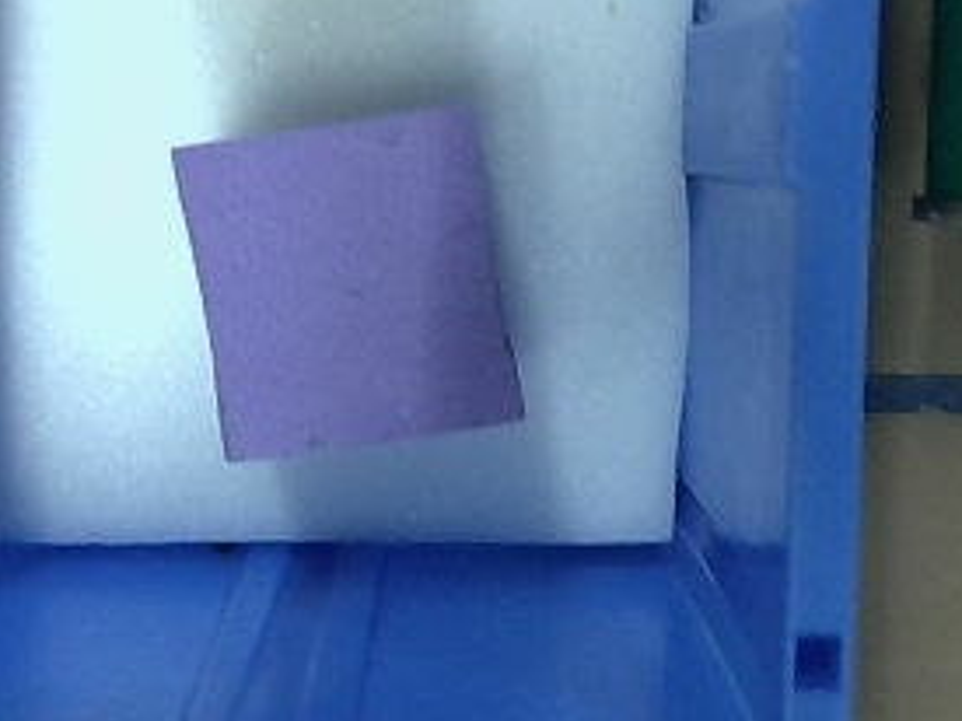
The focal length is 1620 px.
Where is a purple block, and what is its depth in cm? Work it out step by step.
Position in the image: (341, 236)
Edges: (323, 128), (374, 442)
Size in the image = √((374 - 323)² + (442 - 128)²) = 318 px
Actual size ≈ 6.2 cm
Depth = focal length × actual size / size in the image = 1620 × 6.2 / 318 = 31.6 cm
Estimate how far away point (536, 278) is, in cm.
36.7
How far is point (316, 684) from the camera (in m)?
0.303
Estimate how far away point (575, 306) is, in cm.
36.8
